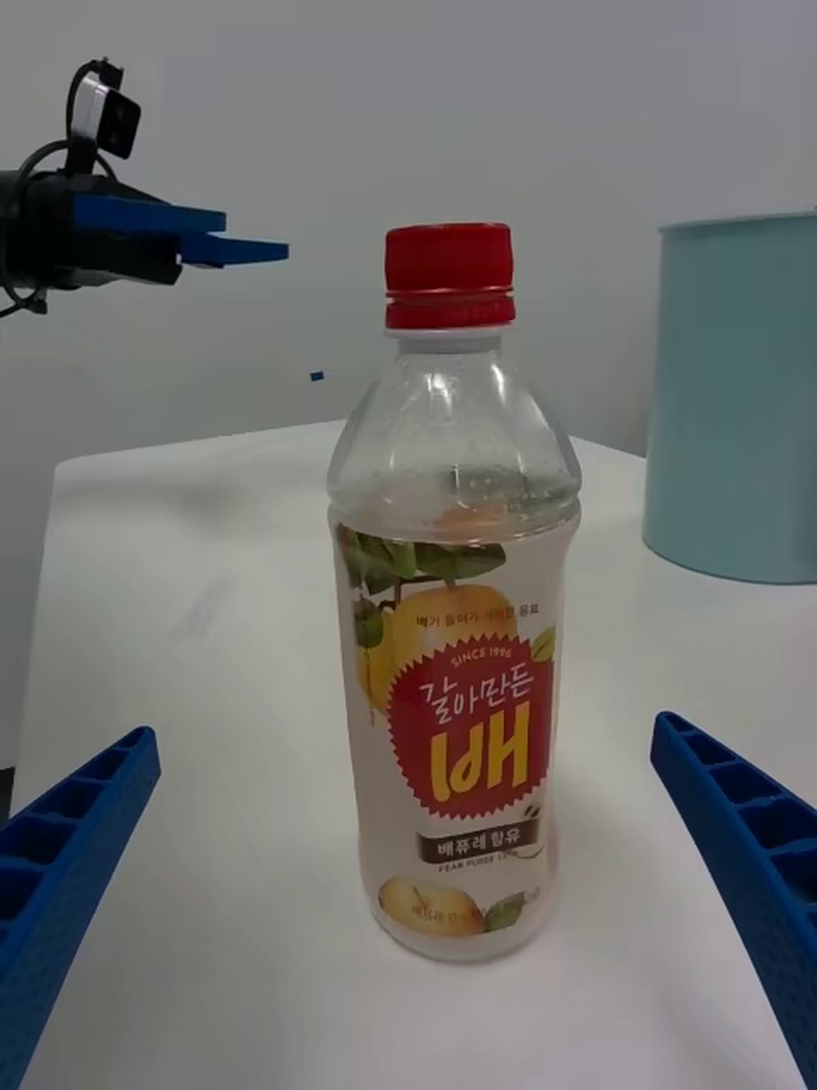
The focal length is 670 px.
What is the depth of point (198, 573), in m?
0.493
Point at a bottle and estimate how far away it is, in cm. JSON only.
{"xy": [451, 516], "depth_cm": 15.6}
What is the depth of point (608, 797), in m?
0.266
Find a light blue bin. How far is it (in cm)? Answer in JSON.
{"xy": [732, 445], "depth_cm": 41.5}
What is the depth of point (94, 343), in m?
1.232
